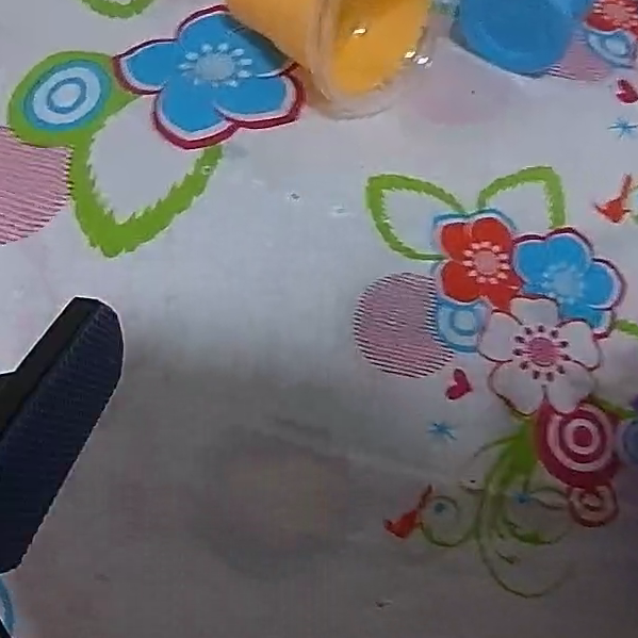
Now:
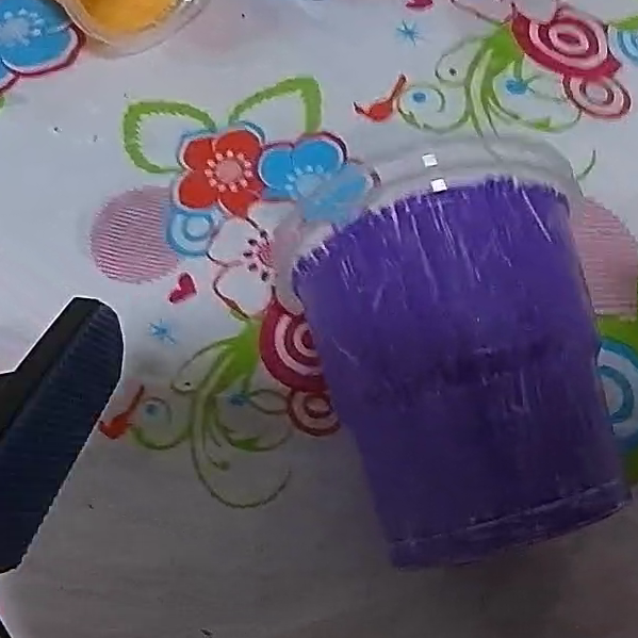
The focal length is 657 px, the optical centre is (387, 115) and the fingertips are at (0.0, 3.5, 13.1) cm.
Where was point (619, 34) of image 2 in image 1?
out of view
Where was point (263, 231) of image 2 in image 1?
[528, 329]
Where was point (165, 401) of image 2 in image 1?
[454, 499]
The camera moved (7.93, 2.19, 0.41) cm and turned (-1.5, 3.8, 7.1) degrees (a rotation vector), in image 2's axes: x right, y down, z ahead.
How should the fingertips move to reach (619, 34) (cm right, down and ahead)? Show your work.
Match in image 1: out of view, so can't triangulate
Depth by eye ~ 29.9 cm
Right of the camera ~ 11.1 cm
Down from the camera ~ -3.9 cm
Offset = (right, down, depth) - fingertips = (11.1, -3.9, 29.9) - (0.0, 3.5, 13.1) = (11.1, -7.4, 16.8) cm
Between the fingers? no
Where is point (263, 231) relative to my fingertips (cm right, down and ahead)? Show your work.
Match in image 1: (528, 329)
Lens distortion: large, but it mostly cancels out here
Corrected for the turn = (528, 329) rotated by (1.5, -3.8, -7.1) degrees = (506, 292)
Disparity in x = 506 - 263 = 243 px
Pixels from centre = 506 - 387 = 119 px
Depth = (focal length * move right - pixels from centre * move ahead) / disparity = (657 * 7.93 - 119 * 0.41) / 243 = (5210.01 - 48.79) / 243 = 5161.22 / 243 = 21.2 cm
Right of the camera = (x - centre x) * depth / focal length = (263 - 387) * 21.2 / 657 = -4.0 cm
Down from the camera = (y - centre y) * depth / focal length = (231 - 115) * 21.2 / 657 = 3.7 cm
Offset = (right, down, depth) - fingertips = (-4.0, 3.7, 21.2) - (0.0, 3.5, 13.1) = (-4.0, 0.2, 8.1) cm
Between the fingers? no
